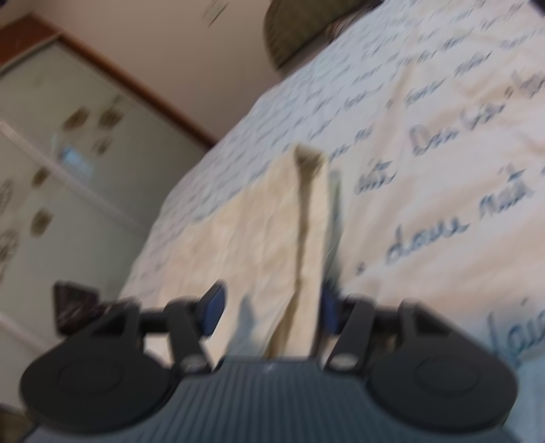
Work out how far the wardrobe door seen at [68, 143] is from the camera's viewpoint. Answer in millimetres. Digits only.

1038

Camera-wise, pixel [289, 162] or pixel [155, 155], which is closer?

pixel [289, 162]

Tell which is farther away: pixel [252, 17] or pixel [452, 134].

pixel [252, 17]

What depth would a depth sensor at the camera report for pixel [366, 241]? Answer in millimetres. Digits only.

141

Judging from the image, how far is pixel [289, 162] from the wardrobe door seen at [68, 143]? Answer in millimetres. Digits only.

1499

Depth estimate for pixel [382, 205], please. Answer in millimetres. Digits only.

145

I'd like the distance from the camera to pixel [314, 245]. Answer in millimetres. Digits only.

146

